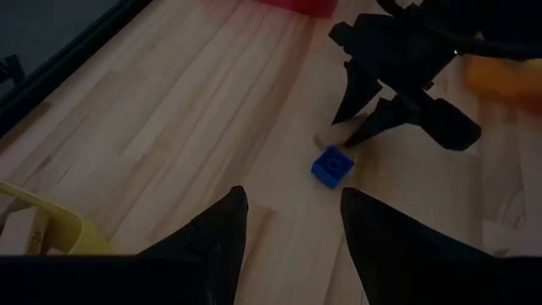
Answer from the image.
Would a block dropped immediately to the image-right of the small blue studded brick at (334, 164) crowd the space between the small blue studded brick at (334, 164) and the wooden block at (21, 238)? no
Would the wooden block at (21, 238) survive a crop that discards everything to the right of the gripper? yes
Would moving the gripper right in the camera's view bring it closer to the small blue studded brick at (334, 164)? yes
